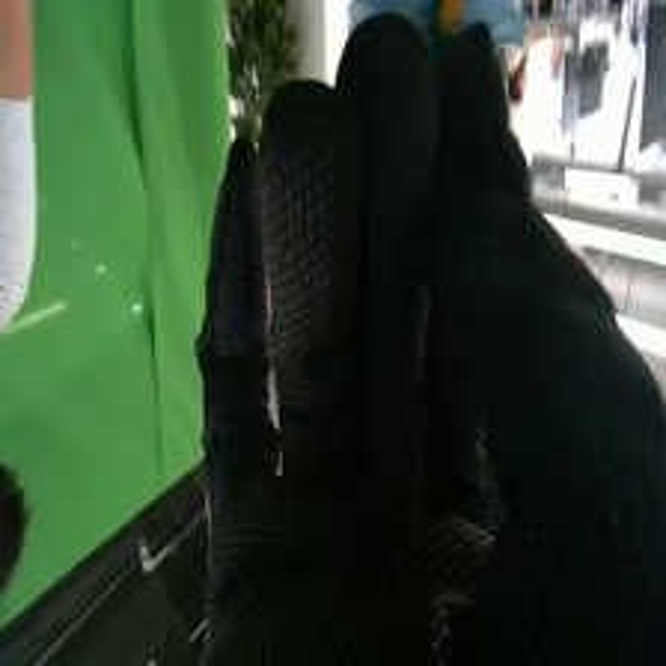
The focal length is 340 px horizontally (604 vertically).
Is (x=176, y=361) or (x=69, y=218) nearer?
(x=69, y=218)

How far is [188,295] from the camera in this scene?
145.0cm

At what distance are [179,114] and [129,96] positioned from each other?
0.580 ft

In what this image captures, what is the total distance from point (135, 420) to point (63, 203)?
0.548 m

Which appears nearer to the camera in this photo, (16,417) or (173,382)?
(16,417)

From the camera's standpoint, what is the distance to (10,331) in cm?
105.3

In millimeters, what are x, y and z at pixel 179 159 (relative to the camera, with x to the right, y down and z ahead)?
(-611, -377, 1305)

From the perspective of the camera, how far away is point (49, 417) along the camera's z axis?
3.839 ft

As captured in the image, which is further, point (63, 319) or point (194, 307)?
point (194, 307)

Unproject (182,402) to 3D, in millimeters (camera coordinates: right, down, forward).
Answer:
(-707, 187, 1543)

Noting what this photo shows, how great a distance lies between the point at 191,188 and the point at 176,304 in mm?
283

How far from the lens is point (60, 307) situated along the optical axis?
1127mm

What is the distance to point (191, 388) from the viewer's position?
5.117ft

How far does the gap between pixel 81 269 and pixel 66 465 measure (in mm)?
430

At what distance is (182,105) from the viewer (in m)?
1.279

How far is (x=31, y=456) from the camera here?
1151 millimetres

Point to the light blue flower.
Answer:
(500, 19)

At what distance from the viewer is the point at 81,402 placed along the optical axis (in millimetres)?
1233
